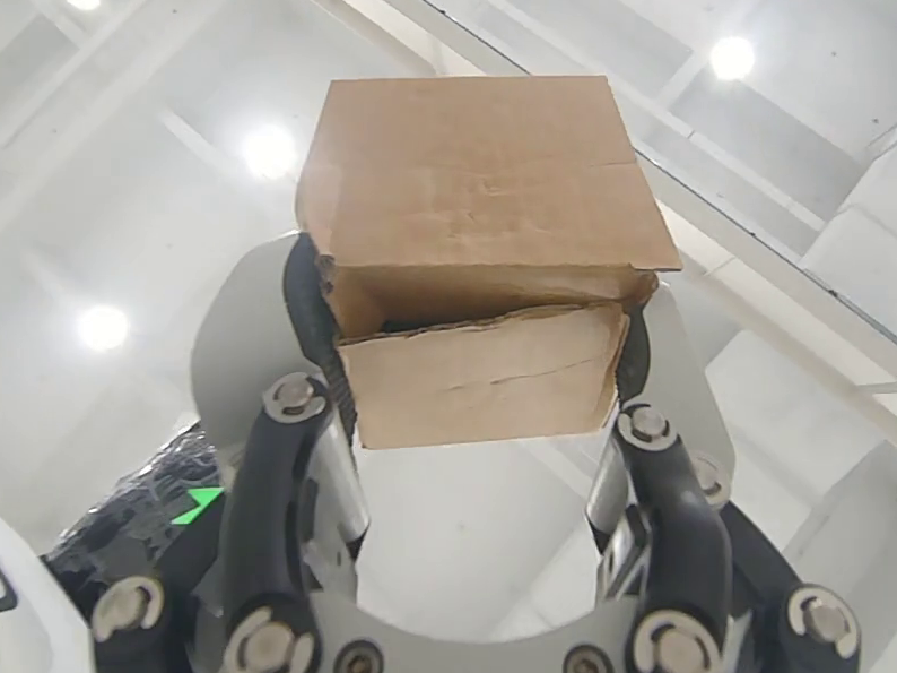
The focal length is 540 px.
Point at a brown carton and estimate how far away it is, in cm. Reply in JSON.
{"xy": [487, 229], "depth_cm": 11.4}
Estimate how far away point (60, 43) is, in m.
6.227
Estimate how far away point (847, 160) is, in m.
5.752
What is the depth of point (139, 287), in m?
5.947
